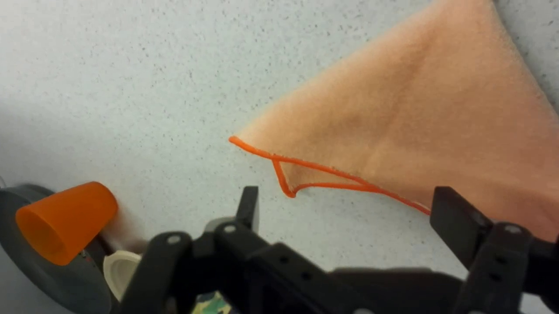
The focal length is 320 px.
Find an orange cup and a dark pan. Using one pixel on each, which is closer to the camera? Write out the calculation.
Orange cup: at (66, 222), depth ≈ 34.2 cm
Dark pan: at (56, 284), depth ≈ 53.3 cm
Compare the depths: 34.2 < 53.3
Closer to the camera: orange cup
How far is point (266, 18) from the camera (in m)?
0.223
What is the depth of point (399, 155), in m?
0.218
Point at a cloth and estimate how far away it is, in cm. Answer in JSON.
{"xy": [393, 122], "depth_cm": 20.7}
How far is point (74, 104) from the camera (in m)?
0.347
